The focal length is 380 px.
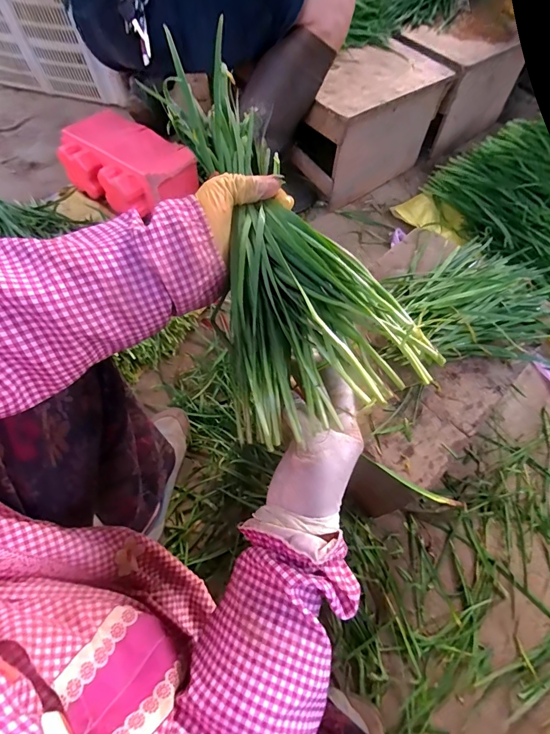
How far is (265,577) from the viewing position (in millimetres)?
275

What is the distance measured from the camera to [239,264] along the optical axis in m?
0.301

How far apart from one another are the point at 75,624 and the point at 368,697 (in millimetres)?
491

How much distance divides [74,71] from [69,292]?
1.329 meters

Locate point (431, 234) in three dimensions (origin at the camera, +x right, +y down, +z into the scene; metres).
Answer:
(0.293, -0.248, 0.710)

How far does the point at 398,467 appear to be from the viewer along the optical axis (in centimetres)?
50.5

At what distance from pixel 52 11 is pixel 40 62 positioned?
0.175 meters

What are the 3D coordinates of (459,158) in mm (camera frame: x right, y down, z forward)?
(522, -587, 1072)

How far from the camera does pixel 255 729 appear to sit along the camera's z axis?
0.768 feet

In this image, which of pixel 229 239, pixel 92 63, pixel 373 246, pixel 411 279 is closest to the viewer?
pixel 229 239

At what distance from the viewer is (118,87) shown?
1.159 m

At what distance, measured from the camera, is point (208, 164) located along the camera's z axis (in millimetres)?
339

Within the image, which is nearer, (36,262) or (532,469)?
(36,262)

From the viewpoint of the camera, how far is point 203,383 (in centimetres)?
76.0

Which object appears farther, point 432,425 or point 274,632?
point 432,425

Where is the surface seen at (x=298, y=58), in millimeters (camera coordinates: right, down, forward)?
(49, -630, 776)

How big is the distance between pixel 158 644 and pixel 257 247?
308mm

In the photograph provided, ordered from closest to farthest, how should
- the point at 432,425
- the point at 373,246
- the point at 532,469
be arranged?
the point at 432,425 → the point at 532,469 → the point at 373,246

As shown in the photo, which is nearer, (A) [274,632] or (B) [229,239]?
(A) [274,632]

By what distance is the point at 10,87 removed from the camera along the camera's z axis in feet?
4.170

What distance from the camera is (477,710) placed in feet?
1.811

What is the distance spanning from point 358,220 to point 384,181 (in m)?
0.184

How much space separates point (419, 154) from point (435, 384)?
87.6 centimetres
